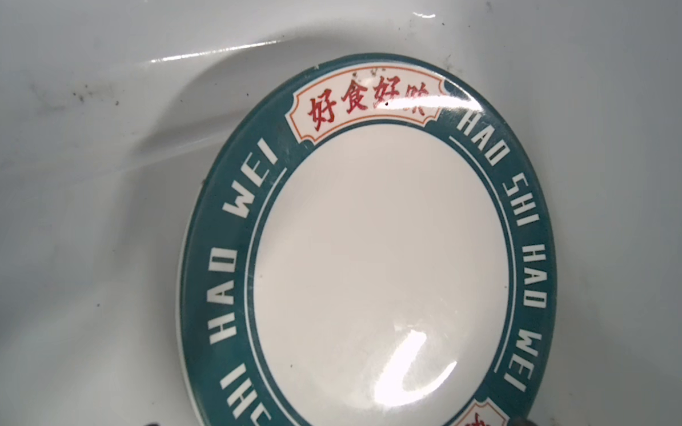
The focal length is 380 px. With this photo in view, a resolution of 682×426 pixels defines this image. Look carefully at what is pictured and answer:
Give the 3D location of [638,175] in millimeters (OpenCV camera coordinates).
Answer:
(122, -14, 161)

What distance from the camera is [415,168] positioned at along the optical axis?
171 millimetres

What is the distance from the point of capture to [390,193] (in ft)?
0.555

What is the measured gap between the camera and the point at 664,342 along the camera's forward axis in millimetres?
173

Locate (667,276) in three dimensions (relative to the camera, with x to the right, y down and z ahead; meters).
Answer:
(0.137, 0.025, 0.164)

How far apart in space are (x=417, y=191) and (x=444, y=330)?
63mm

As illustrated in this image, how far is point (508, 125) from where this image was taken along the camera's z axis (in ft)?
0.589

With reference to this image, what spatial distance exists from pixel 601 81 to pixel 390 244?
0.349ft

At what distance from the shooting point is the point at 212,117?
143 mm

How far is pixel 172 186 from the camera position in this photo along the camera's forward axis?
0.137 metres

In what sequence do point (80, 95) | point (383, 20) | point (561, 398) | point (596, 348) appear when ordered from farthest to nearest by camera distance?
point (561, 398), point (596, 348), point (383, 20), point (80, 95)

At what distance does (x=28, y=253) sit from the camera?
0.118 m

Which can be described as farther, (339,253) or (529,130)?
(529,130)

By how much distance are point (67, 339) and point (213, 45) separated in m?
0.104

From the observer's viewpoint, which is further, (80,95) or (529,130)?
(529,130)

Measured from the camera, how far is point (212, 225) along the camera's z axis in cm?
12.5

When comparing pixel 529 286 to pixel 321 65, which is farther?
pixel 529 286

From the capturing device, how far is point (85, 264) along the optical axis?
0.125 meters

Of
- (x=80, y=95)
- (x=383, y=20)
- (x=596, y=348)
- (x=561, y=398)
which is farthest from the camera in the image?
(x=561, y=398)

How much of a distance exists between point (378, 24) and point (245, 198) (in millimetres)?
97

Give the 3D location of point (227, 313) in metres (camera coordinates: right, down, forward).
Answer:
(-0.039, 0.032, 0.129)

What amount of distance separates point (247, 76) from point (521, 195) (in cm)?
13.5

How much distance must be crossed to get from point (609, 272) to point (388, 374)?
11.5 centimetres
